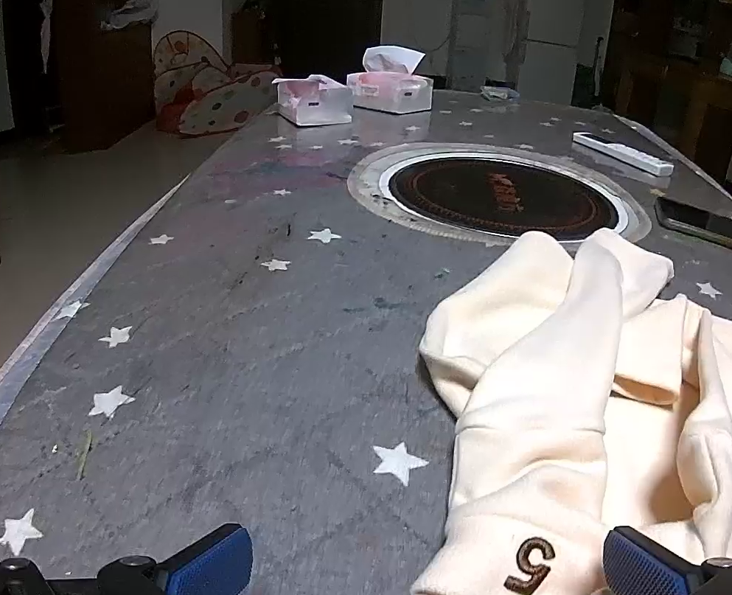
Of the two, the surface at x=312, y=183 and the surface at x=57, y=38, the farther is the surface at x=57, y=38.
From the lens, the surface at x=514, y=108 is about 37.2 inches away.
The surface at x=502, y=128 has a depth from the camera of 31.3 inches.
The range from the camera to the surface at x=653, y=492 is 8.2 inches.
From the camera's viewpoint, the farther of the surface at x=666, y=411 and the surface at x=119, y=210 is the surface at x=119, y=210.
